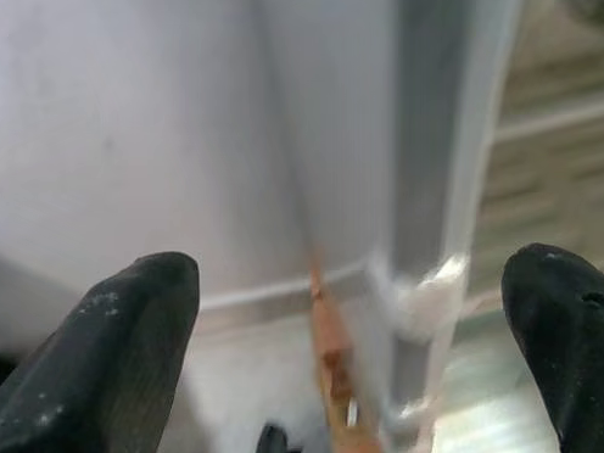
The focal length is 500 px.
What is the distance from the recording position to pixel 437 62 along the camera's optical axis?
123 mm

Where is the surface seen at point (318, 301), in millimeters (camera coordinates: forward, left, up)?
(758, -25, -116)

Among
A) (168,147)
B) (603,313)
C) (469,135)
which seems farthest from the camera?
(168,147)

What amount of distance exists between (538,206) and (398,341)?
0.26 metres

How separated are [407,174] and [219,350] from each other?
32.22 inches

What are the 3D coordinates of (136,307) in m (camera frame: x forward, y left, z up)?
(0.071, 0.024, -0.012)

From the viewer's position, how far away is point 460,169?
150 mm

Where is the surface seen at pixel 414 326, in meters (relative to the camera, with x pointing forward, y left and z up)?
(0.205, -0.047, -0.042)

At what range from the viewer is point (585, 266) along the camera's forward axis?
3.24 inches

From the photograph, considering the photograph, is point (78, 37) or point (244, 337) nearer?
point (78, 37)

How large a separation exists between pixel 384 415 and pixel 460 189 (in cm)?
19.2

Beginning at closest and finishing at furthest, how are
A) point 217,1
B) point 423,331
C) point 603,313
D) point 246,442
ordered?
point 603,313
point 423,331
point 217,1
point 246,442

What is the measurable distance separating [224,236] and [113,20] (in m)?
0.35

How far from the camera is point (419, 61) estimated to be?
12.2 cm

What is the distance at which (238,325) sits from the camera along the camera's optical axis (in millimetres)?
925

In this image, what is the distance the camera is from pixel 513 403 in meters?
0.54

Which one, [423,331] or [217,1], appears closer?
[423,331]

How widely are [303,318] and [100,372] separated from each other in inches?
34.56

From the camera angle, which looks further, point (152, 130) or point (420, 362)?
point (152, 130)

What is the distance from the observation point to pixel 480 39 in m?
0.12

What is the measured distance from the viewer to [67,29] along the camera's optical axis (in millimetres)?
541

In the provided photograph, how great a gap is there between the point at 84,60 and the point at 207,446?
604 mm

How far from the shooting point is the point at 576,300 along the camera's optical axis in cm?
7.3
